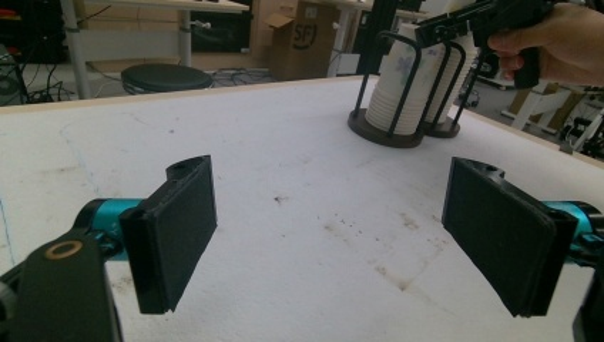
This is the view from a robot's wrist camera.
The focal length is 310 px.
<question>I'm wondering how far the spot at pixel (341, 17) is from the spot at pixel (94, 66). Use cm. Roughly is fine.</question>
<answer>About 180 cm</answer>
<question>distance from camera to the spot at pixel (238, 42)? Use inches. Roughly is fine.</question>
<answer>About 110 in</answer>
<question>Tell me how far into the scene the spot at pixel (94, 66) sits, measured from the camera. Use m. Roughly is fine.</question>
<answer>About 2.08 m</answer>
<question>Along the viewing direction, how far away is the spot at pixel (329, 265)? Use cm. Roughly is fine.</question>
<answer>About 21 cm</answer>
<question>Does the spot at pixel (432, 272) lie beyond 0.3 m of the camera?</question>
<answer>No</answer>
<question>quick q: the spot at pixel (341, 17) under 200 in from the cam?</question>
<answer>Yes</answer>
